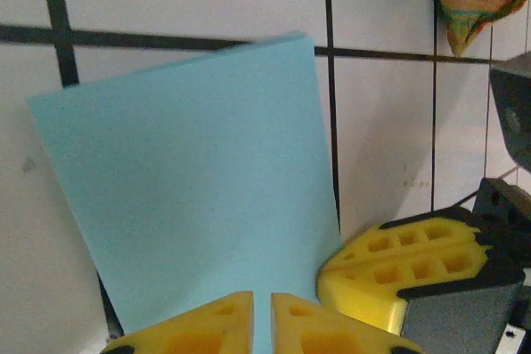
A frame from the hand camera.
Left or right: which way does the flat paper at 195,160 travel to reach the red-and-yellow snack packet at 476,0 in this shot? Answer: right
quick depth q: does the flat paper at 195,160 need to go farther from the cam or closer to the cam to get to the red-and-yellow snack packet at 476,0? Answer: farther
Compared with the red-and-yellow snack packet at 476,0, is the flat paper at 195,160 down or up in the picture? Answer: down
